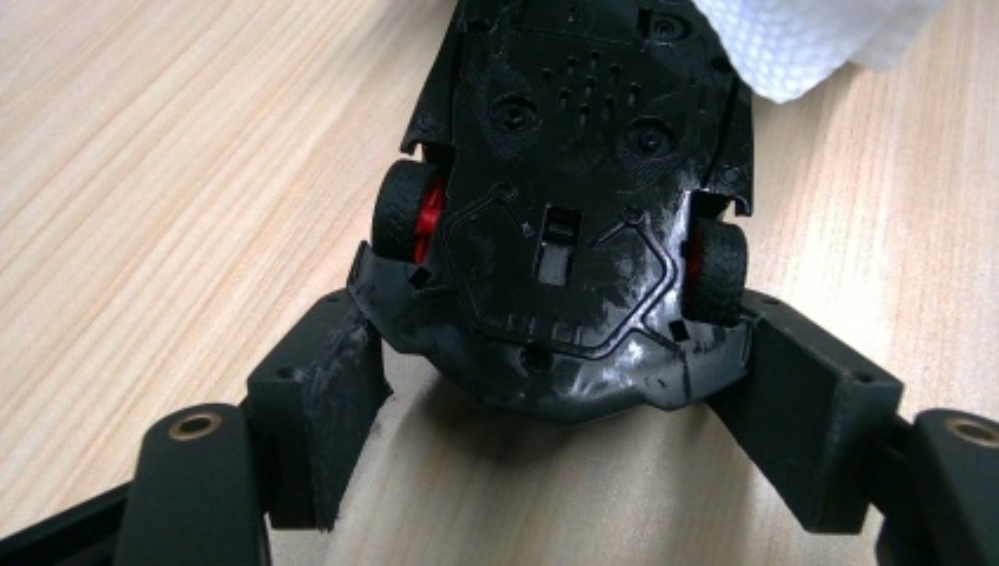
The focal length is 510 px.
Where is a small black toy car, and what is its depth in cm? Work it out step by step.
Position in the image: (550, 270)
Edges: (375, 211), (750, 211)
Size in pixels = 750 - 375 = 375 px
Actual size ≈ 6.1 cm
Depth = focal length × actual size / size in pixels = 510 × 6.1 / 375 = 8.3 cm
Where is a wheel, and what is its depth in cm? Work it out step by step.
Position in the image: (411, 194)
Edges: (392, 257), (423, 163)
Size in pixels = √((423 - 392)² + (257 - 163)²) = 99 px
Actual size ≈ 1.7 cm
Depth = focal length × actual size / size in pixels = 510 × 1.7 / 99 = 8.8 cm
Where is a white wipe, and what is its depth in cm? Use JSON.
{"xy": [788, 38], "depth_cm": 11.8}
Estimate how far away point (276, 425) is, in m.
0.07
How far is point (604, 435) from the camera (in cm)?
10.6
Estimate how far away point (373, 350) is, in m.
0.09
